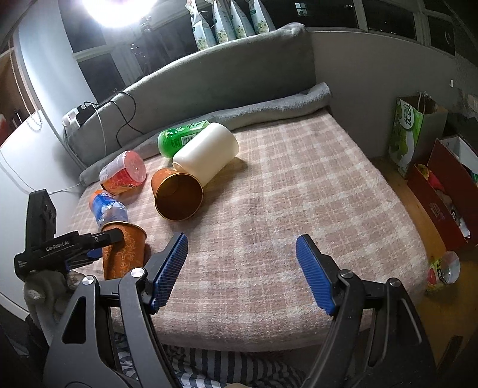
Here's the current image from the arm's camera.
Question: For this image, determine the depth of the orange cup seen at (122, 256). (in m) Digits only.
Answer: 0.189

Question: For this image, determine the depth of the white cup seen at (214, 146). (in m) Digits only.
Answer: 0.282

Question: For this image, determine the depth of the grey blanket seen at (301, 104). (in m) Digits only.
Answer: 0.348

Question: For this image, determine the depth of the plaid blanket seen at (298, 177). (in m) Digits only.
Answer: 0.261

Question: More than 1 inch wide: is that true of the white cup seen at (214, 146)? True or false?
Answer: true

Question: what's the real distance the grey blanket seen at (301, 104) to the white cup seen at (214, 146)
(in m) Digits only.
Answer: 0.214

